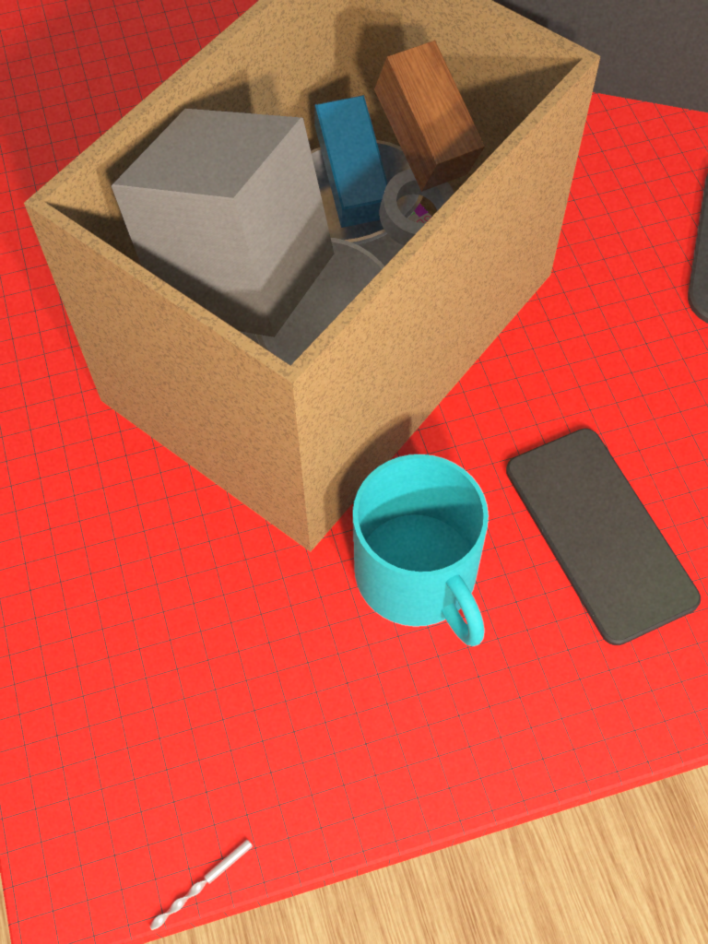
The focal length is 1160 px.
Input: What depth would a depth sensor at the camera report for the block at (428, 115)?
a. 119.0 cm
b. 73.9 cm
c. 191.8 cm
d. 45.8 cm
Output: b
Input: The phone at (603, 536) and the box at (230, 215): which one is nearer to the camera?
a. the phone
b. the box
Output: b
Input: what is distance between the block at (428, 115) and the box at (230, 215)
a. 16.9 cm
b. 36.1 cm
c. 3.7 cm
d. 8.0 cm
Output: a
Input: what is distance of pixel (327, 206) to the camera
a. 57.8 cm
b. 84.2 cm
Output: b
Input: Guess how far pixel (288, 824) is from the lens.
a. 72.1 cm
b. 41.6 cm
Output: a
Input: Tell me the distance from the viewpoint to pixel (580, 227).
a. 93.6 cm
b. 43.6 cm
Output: a
